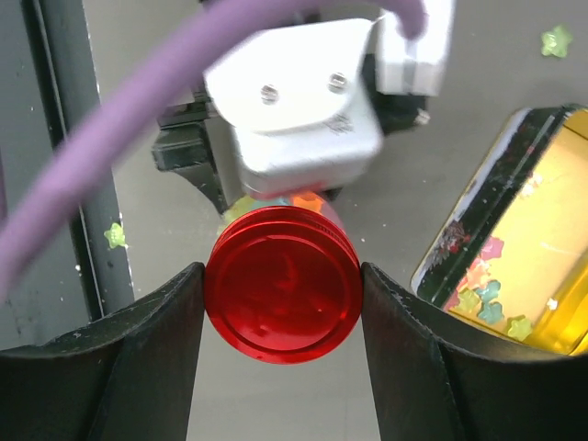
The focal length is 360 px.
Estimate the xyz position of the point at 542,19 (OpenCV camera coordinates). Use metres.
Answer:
(0.175, -0.144, 0.251)

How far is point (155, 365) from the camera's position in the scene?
0.087 metres

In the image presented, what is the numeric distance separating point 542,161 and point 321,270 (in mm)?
235

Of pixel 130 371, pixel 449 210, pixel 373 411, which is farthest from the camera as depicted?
pixel 373 411

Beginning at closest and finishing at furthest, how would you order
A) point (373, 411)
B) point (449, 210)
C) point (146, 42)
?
point (146, 42) < point (449, 210) < point (373, 411)

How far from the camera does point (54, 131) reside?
0.882 ft

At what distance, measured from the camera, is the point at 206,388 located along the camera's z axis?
333 millimetres

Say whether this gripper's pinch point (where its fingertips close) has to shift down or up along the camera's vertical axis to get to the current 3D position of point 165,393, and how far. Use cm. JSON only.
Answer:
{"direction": "down", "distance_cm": 2.5}

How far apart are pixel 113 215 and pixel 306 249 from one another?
0.734 feet

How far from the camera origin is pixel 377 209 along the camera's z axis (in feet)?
0.944

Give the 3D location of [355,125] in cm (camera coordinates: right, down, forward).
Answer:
(1.7, -2.7, 10.1)

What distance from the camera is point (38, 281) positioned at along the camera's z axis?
0.295 m

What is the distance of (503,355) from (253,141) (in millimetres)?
78

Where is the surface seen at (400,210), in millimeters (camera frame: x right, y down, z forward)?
(85, -10, 289)

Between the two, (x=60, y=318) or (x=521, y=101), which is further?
(x=60, y=318)

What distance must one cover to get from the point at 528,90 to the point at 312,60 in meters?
0.241

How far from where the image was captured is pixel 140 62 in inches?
10.00

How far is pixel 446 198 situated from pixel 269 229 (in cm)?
20.1

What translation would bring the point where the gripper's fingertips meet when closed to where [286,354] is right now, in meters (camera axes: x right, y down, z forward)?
(0.000, 0.035, 0.001)

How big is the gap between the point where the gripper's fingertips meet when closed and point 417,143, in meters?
0.178

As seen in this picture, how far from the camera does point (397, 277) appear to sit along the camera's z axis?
305mm

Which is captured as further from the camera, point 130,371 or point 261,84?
point 261,84

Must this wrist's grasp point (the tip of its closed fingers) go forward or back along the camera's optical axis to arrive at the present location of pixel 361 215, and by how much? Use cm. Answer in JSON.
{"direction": "forward", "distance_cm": 14.0}

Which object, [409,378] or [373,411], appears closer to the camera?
[409,378]

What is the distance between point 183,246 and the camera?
0.963 ft

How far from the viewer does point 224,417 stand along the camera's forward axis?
34.2 cm

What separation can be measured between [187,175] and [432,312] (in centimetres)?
14.6
